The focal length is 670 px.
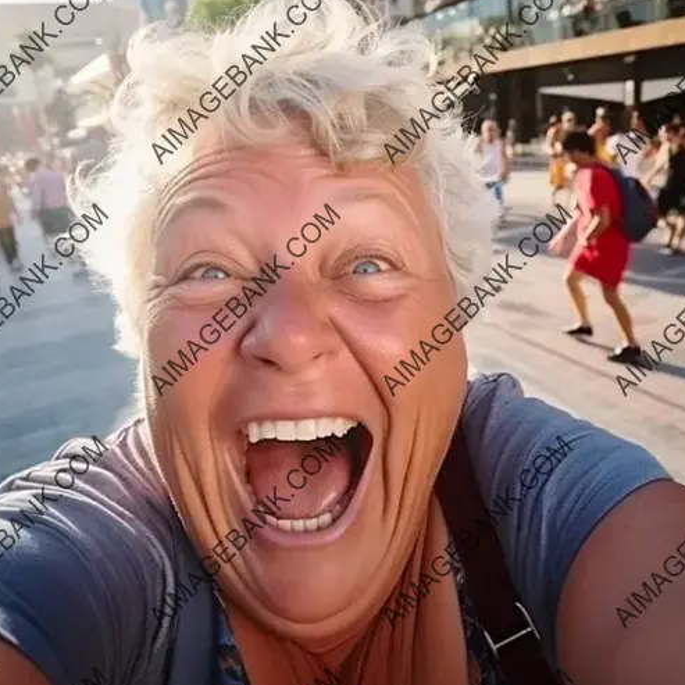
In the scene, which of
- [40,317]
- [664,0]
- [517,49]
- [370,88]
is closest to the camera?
[370,88]

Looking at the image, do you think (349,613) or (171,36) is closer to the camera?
(349,613)

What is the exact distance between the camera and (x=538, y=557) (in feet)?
4.19

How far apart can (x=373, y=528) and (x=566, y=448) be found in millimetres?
421

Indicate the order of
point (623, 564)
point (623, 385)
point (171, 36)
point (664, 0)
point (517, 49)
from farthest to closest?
point (517, 49)
point (664, 0)
point (623, 385)
point (171, 36)
point (623, 564)

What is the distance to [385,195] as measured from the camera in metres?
1.36

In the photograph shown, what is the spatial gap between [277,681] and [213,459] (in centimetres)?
47

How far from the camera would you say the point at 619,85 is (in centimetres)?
1566

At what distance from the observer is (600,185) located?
5.19 metres

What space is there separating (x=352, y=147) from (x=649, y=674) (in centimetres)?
107

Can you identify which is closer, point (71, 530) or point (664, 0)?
point (71, 530)

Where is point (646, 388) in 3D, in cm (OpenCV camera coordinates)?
(212, 32, 478)

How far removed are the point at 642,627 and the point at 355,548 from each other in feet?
1.72

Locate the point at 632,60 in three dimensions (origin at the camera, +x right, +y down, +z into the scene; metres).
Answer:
(6.39, -6.22, 14.87)

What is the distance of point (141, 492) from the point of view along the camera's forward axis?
1.39 meters

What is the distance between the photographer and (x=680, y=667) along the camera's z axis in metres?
1.11

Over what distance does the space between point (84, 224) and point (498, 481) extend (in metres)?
1.59

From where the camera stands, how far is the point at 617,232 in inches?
209

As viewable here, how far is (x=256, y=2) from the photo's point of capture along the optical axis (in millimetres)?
1785

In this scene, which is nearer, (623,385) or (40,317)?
(623,385)

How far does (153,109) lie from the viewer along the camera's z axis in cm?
147

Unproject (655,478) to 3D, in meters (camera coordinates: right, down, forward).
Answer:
(0.57, 0.25, 1.26)

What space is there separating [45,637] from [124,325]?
0.85m
